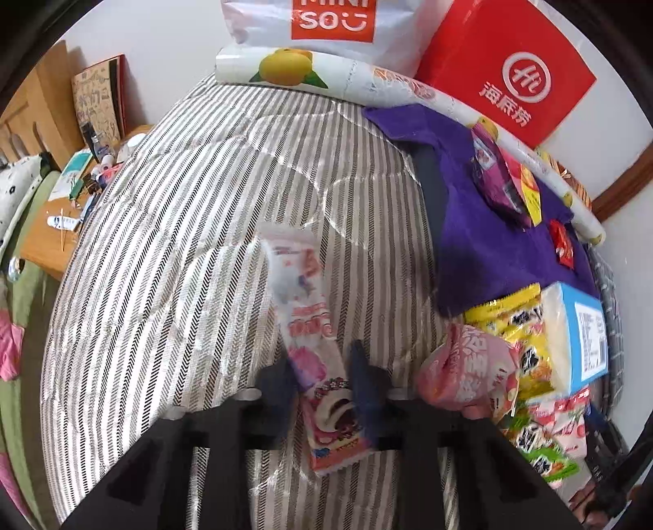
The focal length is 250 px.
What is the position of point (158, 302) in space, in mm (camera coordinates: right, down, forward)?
(-91, 11, 118)

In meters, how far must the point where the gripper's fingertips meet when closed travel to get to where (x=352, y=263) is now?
0.056

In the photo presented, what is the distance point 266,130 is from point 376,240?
0.453ft

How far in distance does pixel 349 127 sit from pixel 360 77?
0.215 ft

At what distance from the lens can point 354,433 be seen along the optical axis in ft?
0.322

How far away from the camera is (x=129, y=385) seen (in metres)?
0.095

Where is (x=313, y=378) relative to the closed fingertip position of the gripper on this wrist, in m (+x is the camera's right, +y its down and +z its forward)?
(-0.003, 0.004, -0.032)

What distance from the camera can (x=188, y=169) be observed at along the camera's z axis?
6.09 inches

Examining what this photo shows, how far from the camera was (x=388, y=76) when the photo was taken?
0.637 feet

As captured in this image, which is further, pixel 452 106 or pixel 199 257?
pixel 452 106

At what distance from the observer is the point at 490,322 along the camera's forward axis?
14.7 centimetres

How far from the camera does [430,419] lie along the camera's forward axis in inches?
2.53

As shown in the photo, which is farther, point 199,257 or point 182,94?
point 182,94

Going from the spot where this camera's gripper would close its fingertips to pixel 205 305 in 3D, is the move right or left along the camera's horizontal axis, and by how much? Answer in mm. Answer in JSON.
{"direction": "left", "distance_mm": 62}

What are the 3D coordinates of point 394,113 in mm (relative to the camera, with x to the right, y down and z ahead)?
(78, -183, 215)

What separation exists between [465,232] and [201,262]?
160 millimetres

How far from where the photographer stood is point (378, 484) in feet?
0.341

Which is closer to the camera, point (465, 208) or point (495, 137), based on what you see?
point (465, 208)

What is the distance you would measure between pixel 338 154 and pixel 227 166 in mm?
93

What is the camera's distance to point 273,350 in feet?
0.405

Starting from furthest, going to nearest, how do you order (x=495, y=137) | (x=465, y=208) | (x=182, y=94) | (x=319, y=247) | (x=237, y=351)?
(x=182, y=94) → (x=495, y=137) → (x=465, y=208) → (x=319, y=247) → (x=237, y=351)

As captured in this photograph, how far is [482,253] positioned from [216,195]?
0.580ft

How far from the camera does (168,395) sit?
10.0 cm

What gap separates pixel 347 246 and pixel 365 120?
17.1cm

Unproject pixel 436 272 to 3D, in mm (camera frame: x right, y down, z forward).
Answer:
(83, -8, 169)

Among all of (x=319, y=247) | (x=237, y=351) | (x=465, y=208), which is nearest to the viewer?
(x=237, y=351)

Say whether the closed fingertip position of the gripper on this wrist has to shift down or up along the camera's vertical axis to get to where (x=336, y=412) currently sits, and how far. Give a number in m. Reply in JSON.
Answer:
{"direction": "down", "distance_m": 0.021}
